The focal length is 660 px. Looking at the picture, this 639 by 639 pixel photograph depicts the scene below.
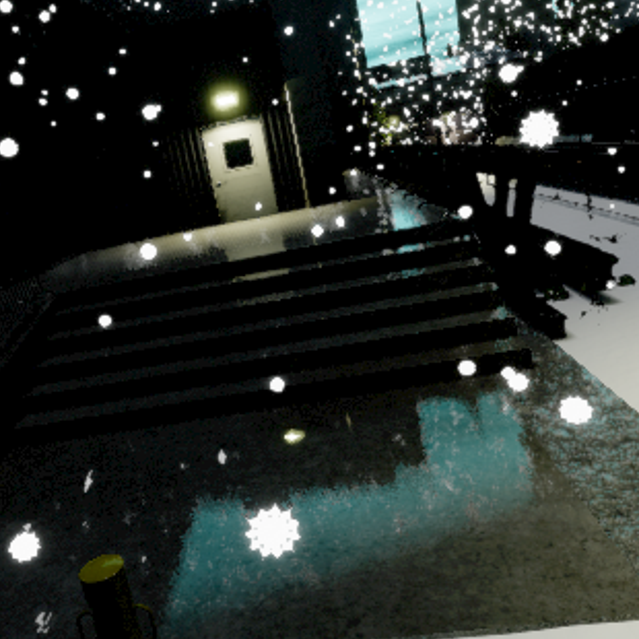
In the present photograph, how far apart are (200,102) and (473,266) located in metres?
9.49

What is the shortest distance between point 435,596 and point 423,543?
23.1 inches

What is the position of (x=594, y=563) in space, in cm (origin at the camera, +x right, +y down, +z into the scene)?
(174, 155, 464)

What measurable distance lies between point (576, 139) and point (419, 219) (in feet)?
37.6

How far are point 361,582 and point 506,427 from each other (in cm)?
253

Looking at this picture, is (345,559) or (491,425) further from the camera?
(491,425)

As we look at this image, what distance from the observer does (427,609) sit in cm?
444

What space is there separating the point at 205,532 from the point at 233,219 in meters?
11.8

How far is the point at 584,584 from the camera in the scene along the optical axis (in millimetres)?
4473

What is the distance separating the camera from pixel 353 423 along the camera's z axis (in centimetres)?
731

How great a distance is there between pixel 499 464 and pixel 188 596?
9.33 feet

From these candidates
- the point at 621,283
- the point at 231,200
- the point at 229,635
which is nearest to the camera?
the point at 229,635

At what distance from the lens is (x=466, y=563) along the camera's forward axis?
190 inches

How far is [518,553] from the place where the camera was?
4845mm

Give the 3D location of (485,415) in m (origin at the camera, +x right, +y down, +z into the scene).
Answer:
(1.63, 0.93, 7.00)

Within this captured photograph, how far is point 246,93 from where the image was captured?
15736mm

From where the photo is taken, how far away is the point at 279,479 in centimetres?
637

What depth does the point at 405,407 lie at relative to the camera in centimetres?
752

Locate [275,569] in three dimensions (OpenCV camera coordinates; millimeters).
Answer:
(-360, 1833, 5042)

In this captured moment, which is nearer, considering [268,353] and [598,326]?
[268,353]

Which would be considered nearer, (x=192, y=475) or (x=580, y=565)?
(x=580, y=565)

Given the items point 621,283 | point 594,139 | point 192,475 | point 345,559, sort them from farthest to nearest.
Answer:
point 594,139 → point 621,283 → point 192,475 → point 345,559

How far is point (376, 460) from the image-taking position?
6.43 metres
